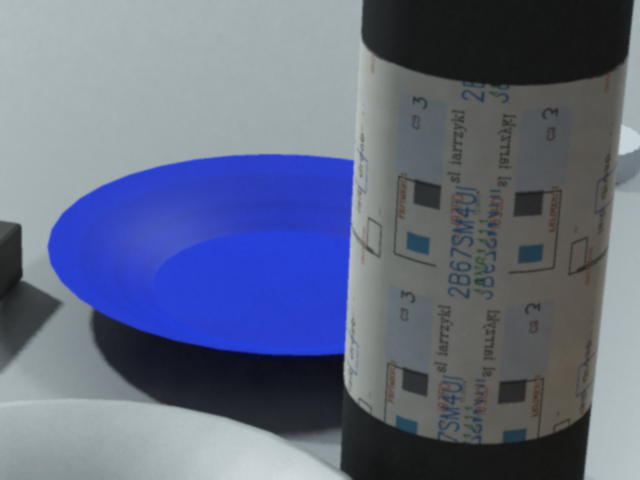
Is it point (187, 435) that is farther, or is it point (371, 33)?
point (187, 435)

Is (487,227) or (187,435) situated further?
(187,435)

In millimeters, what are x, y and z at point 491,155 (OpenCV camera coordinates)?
(47, -23, 562)

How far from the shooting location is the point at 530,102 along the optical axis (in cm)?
55.7

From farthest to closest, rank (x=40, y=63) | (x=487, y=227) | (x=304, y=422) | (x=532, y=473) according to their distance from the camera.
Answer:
(x=40, y=63) > (x=304, y=422) > (x=532, y=473) > (x=487, y=227)

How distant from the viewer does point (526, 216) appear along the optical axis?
57.1 centimetres

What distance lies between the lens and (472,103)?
0.56 m

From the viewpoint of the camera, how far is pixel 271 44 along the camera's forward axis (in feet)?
3.39

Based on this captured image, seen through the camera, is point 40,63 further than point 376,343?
Yes

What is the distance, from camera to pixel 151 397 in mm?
700

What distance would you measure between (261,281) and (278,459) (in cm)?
16.1

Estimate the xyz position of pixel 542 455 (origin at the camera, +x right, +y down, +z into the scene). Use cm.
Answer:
(6.5, 6.3, 60.8)

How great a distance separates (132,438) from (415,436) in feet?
0.30

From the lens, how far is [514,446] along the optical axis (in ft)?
1.97

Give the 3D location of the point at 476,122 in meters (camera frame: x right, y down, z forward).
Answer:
(0.042, -0.032, 0.559)

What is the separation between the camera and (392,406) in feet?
1.98

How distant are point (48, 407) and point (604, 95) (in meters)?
0.20

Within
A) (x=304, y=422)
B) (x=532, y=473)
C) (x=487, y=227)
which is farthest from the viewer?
(x=304, y=422)

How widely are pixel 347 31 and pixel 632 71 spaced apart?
0.15 metres

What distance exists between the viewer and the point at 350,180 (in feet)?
2.74

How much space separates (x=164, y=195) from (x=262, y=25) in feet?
0.86

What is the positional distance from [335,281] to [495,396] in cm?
19.2

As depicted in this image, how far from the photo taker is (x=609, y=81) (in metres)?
0.57
